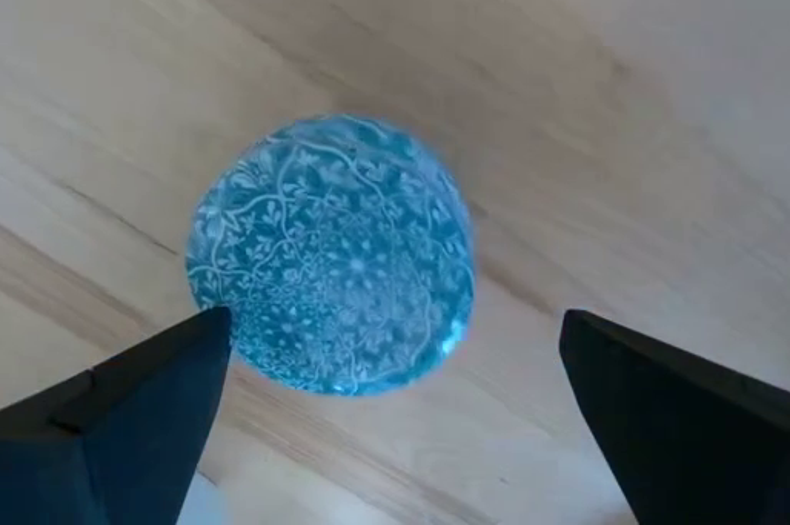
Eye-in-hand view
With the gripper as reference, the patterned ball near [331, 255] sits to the left.
